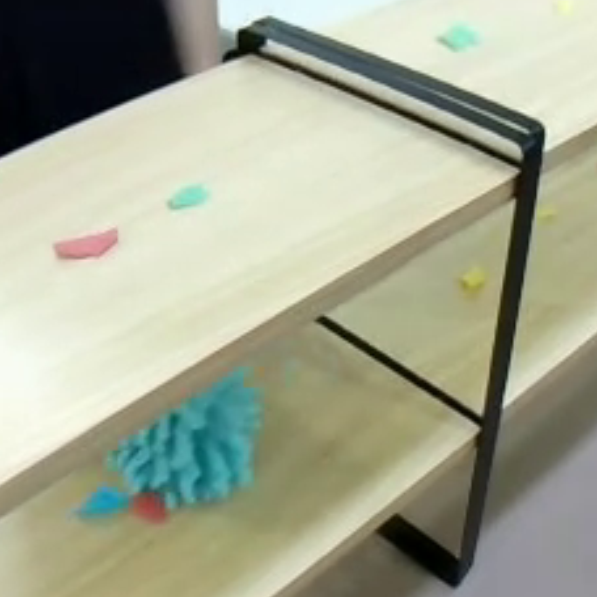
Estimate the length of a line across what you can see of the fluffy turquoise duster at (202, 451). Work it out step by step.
Actual span ≈ 8.3 cm
Edge pixels: (138, 493), (261, 415)
Span in the image = √((261 − 138)² + (493 − 415)²) = 146 px
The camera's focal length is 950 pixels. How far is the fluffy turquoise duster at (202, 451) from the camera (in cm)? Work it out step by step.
Depth = focal length × actual span ÷ span in the image = 950 × 8.3 ÷ 146 = 54.0 cm
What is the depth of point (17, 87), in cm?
77.8
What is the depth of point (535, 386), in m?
0.600
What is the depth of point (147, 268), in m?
0.385
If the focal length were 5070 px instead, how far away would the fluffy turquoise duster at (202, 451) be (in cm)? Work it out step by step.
Depth = focal length × actual span ÷ span in the image = 5070 × 8.3 ÷ 146 = 288.2 cm
